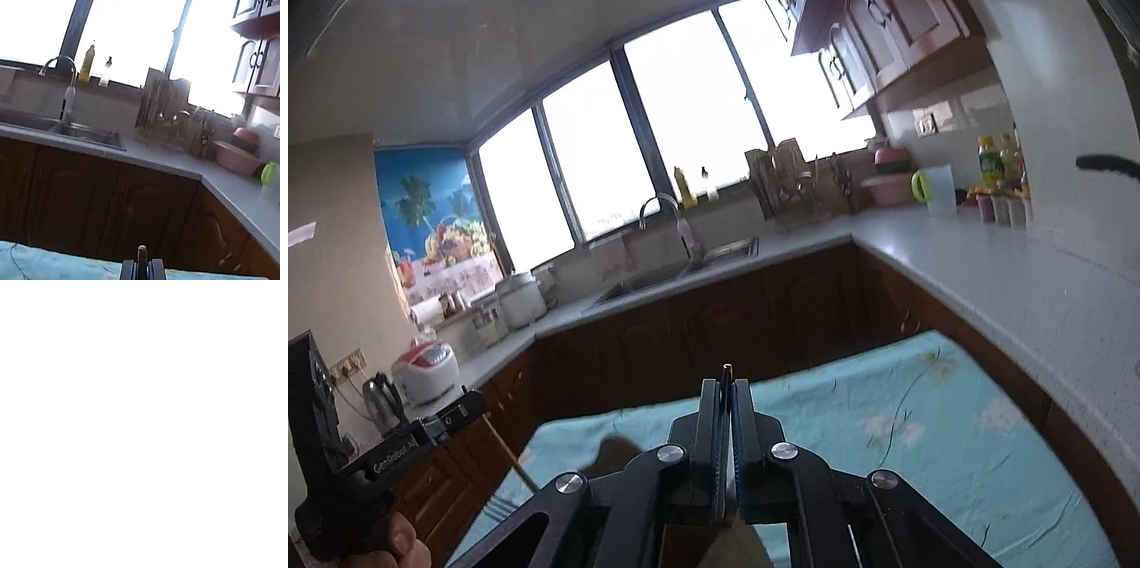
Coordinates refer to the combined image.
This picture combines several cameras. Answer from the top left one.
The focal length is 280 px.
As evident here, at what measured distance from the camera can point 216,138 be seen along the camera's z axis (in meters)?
1.642

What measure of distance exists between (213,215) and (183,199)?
233mm

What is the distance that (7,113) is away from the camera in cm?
142.8

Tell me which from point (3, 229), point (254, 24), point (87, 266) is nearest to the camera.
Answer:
point (87, 266)

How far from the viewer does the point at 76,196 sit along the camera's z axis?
44.74 inches

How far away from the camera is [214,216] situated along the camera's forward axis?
99.1 cm

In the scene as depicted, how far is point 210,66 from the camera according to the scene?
73.72 inches

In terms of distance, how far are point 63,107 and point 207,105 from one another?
0.991m

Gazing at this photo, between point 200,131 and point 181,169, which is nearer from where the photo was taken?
point 181,169

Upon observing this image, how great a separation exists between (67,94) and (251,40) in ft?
3.848

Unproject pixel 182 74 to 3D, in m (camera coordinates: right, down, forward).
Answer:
(0.292, -0.462, 1.858)

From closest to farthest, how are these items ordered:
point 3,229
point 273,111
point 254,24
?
1. point 3,229
2. point 254,24
3. point 273,111

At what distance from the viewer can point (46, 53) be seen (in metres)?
1.702

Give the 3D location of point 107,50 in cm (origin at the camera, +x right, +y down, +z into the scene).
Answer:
(-20.7, -59.6, 174.6)

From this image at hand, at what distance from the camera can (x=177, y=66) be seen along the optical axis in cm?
185.0

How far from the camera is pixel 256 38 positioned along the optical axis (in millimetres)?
1536

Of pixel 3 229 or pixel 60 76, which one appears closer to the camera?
pixel 3 229

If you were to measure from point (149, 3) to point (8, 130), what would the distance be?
1.299 m

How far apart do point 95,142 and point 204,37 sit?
1.159 meters

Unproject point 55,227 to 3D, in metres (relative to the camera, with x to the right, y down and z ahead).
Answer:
(-0.379, 0.379, 1.146)

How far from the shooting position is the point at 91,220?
1168 mm

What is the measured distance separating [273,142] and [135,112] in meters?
0.874
